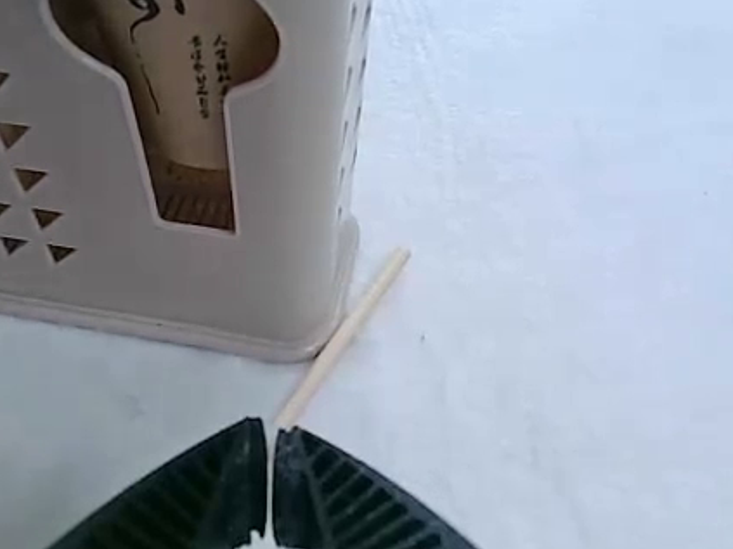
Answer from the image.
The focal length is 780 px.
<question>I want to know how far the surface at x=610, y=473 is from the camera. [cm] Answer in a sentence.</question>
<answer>The distance from the camera to the surface at x=610, y=473 is 23.2 centimetres.</answer>
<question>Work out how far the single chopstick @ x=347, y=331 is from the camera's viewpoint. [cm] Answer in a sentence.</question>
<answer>In camera coordinates, the single chopstick @ x=347, y=331 has a depth of 25.5 centimetres.</answer>
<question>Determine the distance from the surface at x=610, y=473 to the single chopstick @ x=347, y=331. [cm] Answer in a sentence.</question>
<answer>The single chopstick @ x=347, y=331 lies at a distance from the surface at x=610, y=473 of about 9.1 centimetres.</answer>
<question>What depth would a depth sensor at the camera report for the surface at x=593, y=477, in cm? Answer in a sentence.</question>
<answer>The camera is separated from the surface at x=593, y=477 by 23.1 centimetres.</answer>
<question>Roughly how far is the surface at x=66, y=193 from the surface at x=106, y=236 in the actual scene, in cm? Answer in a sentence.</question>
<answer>A straight line from the surface at x=66, y=193 to the surface at x=106, y=236 would be 1.7 centimetres long.</answer>
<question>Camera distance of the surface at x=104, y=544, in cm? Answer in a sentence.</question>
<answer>From the lens, the surface at x=104, y=544 is about 9.7 centimetres away.</answer>
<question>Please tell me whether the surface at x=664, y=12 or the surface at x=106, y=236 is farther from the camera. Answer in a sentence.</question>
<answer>Given the surface at x=664, y=12 and the surface at x=106, y=236, the farther one from the lens is the surface at x=664, y=12.</answer>
